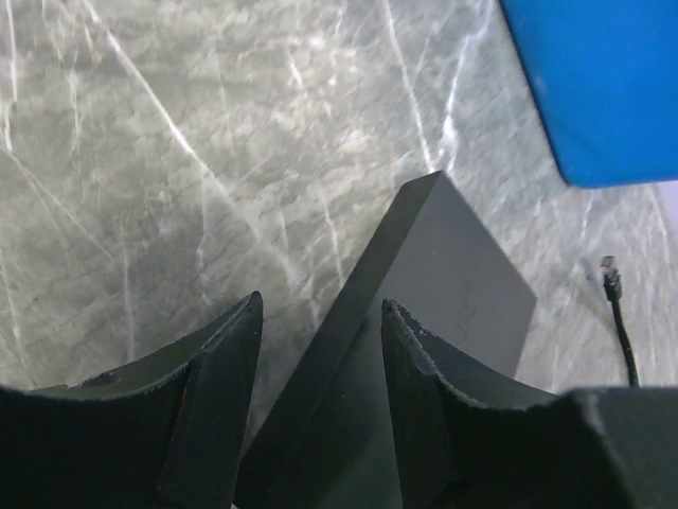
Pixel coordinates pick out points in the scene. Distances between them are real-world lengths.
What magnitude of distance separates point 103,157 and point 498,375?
0.424 feet

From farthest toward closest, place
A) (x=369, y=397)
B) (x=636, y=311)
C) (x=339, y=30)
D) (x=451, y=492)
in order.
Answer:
(x=636, y=311) > (x=339, y=30) > (x=369, y=397) > (x=451, y=492)

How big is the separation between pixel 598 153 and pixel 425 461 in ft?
0.992

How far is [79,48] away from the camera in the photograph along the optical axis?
0.428 feet

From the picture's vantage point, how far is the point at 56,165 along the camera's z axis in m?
0.122

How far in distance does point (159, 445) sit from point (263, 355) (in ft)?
0.291

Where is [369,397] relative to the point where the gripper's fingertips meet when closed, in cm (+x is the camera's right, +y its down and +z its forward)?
(1.8, 3.4, 0.3)

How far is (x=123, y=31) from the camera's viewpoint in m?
0.139

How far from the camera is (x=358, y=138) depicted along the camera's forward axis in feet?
0.655

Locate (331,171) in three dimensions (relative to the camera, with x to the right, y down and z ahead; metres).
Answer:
(-0.003, -0.038, 0.186)

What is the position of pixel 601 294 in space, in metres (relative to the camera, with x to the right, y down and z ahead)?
(0.223, 0.031, 0.348)

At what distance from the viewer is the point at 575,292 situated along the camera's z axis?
319 millimetres

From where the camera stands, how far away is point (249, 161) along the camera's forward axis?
6.38 inches

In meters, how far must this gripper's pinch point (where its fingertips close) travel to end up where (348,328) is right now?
0.016

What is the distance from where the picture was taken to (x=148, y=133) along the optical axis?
0.140 m

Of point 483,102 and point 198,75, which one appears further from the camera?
point 483,102

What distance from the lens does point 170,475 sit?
0.235 feet

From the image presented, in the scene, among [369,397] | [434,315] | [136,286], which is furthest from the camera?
[434,315]

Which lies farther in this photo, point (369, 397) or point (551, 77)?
point (551, 77)

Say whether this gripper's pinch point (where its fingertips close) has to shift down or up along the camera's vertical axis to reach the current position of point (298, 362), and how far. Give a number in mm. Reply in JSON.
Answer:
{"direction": "down", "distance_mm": 24}

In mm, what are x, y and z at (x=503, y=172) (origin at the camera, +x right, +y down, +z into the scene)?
(111, -57, 277)

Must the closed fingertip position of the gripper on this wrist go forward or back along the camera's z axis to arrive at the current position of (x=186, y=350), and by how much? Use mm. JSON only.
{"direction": "back", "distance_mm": 56}

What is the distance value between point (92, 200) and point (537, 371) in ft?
0.877

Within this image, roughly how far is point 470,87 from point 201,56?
180mm

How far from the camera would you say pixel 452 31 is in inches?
10.35

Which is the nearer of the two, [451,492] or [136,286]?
[451,492]

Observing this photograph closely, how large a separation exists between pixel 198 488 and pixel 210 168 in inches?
4.18
